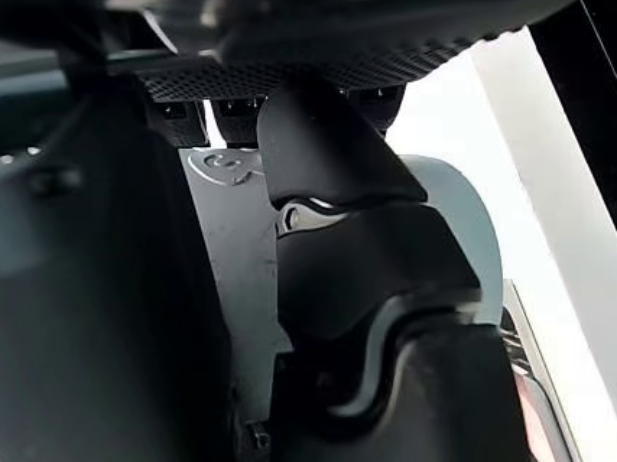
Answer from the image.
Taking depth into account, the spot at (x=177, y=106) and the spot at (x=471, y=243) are 3.1 inches apart.
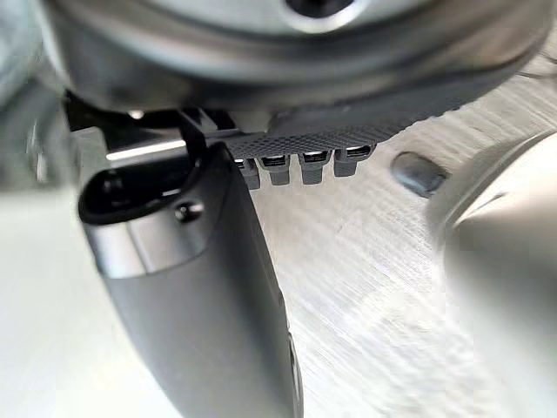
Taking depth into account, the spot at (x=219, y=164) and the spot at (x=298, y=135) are 1.0 inches apart.
